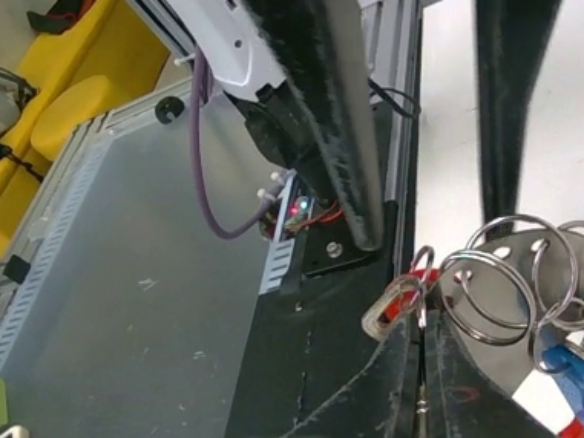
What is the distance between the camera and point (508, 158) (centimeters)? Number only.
14.2

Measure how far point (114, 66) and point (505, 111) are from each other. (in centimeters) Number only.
295.9

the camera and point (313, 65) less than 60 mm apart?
No.

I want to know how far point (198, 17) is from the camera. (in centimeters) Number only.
49.4

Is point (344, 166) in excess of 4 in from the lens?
Yes.

